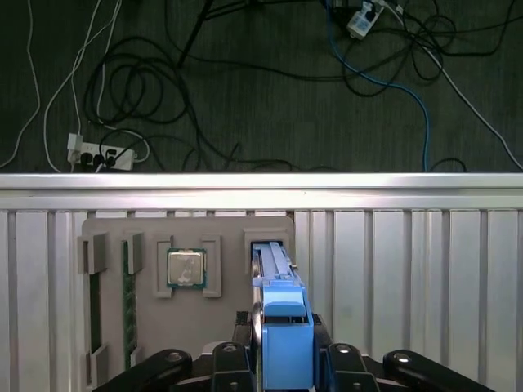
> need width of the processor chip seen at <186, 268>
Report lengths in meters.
0.037 meters
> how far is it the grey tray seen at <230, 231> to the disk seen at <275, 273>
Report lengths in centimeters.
15.1 centimeters
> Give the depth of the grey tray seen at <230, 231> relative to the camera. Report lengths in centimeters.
31.8 centimeters
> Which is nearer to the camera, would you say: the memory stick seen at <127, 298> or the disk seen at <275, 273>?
the disk
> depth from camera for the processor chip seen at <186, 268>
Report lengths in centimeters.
30.5 centimeters
